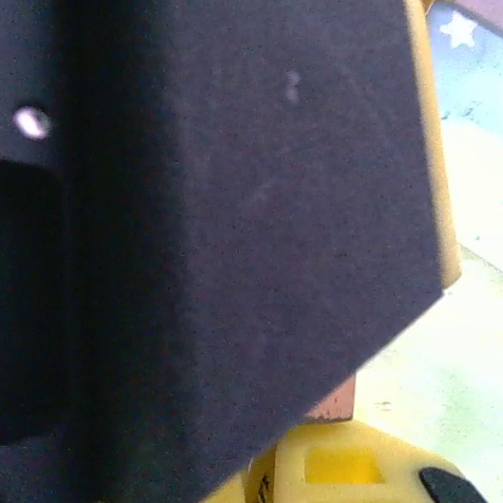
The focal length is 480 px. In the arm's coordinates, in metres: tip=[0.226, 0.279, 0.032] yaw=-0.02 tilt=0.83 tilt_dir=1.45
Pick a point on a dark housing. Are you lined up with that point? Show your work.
Dark housing: pixel (162, 184)
Where the gripper would land if it went straight down: (258, 419)
Gap right in the picture ≈ -0.013 m
Gap up in the picture ≈ 0.013 m
Picture right, in the arm's axes = (cos(yaw), sin(yaw)) = (cos(-0.02), sin(-0.02)) = (1.000, -0.020)
Picture up, in the arm's axes = (-sin(yaw), cos(yaw)) = (0.020, 1.000)
Move = gap right × picture right + gap up × picture up = -0.013 × (1.000, -0.020) + 0.013 × (0.020, 1.000) = (-0.013, 0.013) m
New position = tip + move = (0.226, 0.279) + (-0.013, 0.013) = (0.213, 0.292) m
Length of the move = √((-0.013)² + 0.013²) = 0.018 m
Lined up (within 0.02 m)? 0.018 < 0.02, so yes
